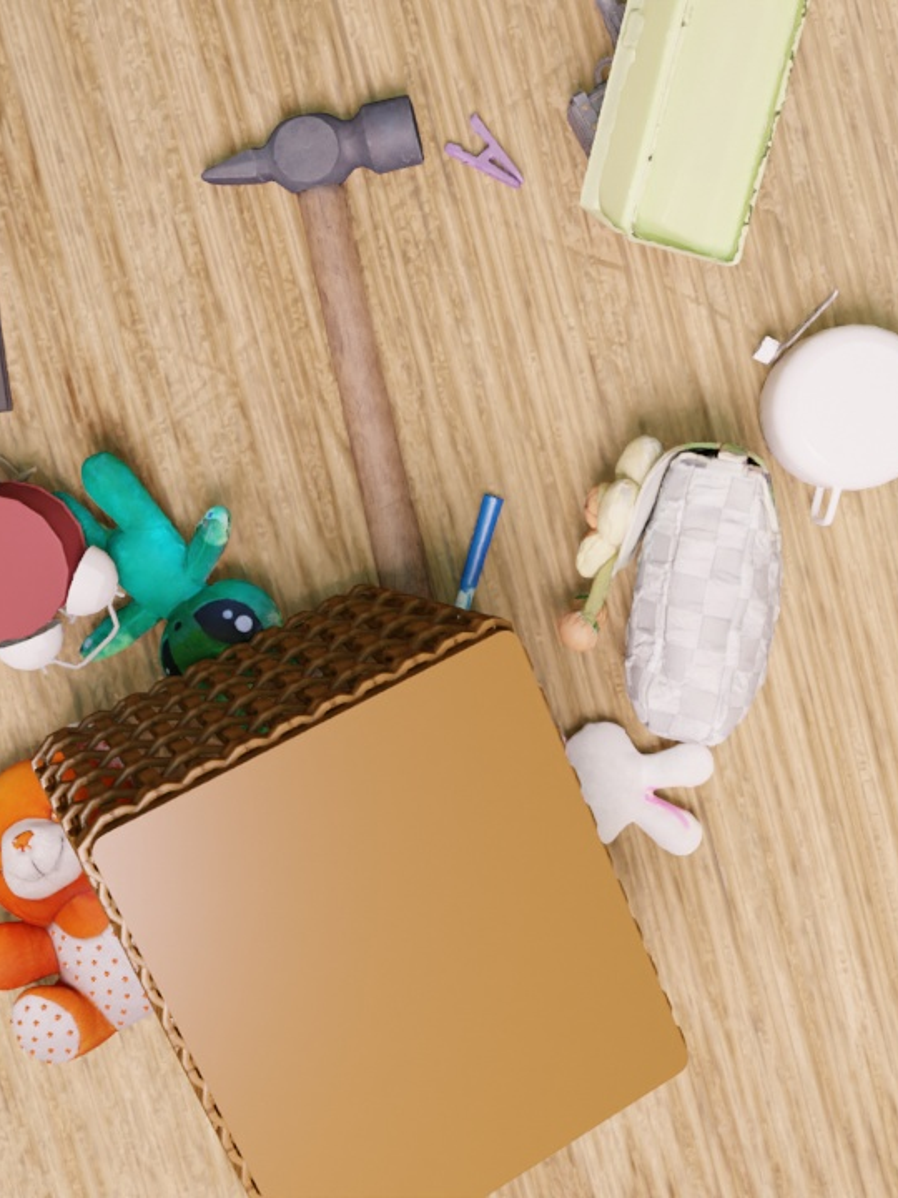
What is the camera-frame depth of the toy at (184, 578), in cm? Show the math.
Opposite edges: (59, 497), (280, 622)
Real span across the line of sight ≈ 15.0 cm
Apparent span = √((280 − 59)² + (622 − 497)²) = 254 px
Focal length ≈ 1530 px
Depth = focal length × real span ÷ apparent span = 1530 × 15.0 ÷ 254 = 90.4 cm
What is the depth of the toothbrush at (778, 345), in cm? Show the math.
Opposite edges: (755, 362), (832, 289)
Real span across the line of sight ≈ 5.7 cm
Apparent span = √((832 − 755)² + (362 − 289)²) = 106 px
Depth = focal length × real span ÷ apparent span = 1530 × 5.7 ÷ 106 = 82.3 cm
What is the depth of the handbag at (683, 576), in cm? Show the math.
Opposite edges: (678, 445), (678, 743)
Real span across the line of sight ≈ 17.1 cm
Apparent span = 743 − 445 = 298 px
Depth = focal length × real span ÷ apparent span = 1530 × 17.1 ÷ 298 = 87.8 cm
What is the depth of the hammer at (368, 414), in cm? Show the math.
Opposite edges: (234, 152), (429, 593)
Real span across the line of sight ≈ 28.5 cm
Apparent span = √((429 − 234)² + (593 − 152)²) = 482 px
Depth = focal length × real span ÷ apparent span = 1530 × 28.5 ÷ 482 = 90.5 cm
